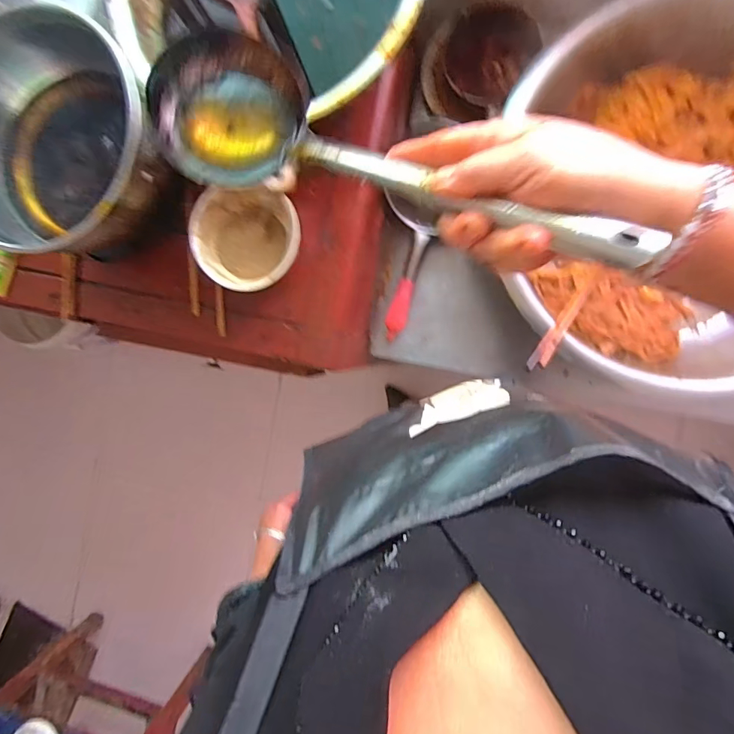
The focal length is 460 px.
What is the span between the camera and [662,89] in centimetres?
67.0

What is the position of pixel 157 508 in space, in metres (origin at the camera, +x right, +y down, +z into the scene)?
(-0.834, 0.561, 1.810)

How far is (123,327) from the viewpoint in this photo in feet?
2.220

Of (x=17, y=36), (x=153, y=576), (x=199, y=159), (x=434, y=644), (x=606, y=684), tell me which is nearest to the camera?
(x=606, y=684)

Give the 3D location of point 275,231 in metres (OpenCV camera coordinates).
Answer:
(-0.118, -0.173, 0.582)

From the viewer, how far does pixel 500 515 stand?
0.745ft

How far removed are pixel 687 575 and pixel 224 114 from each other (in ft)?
1.411

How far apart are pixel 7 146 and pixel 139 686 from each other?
1845 mm

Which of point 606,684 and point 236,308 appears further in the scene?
point 236,308

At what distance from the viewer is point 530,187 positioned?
0.794ft

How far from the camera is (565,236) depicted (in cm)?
24.2

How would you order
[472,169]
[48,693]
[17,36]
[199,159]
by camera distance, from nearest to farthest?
[472,169] < [199,159] < [17,36] < [48,693]

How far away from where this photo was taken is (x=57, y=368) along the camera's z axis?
60.77 inches

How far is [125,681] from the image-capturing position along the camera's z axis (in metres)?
1.664

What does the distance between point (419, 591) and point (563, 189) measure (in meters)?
0.211

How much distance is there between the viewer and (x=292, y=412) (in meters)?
1.555

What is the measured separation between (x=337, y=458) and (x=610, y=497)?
25.2 cm

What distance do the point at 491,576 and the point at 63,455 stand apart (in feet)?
6.361

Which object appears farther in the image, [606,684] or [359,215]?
[359,215]

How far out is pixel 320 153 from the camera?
13.28 inches

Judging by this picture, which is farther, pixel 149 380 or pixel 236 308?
pixel 149 380

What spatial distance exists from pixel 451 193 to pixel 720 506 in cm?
20.7

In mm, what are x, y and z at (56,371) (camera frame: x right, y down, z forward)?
(-1060, 14, 1550)
